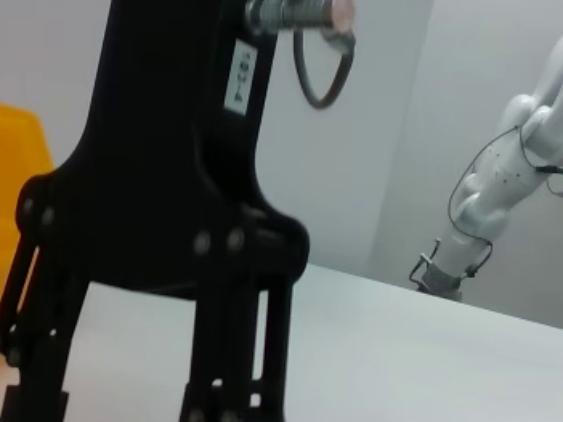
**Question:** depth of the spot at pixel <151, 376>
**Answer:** ~20.4 inches

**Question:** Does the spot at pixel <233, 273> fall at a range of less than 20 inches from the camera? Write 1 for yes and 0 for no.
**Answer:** 1

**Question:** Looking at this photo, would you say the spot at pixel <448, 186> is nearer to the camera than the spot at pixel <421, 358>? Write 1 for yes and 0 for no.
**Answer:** 0

